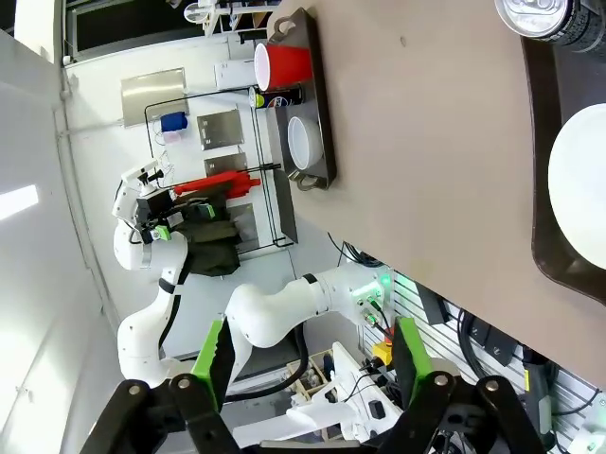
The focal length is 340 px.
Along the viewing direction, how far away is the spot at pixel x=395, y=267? about 22.4 inches
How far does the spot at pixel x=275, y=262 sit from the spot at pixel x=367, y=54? about 198.5 inches
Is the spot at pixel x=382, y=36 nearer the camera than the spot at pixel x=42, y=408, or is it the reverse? the spot at pixel x=382, y=36
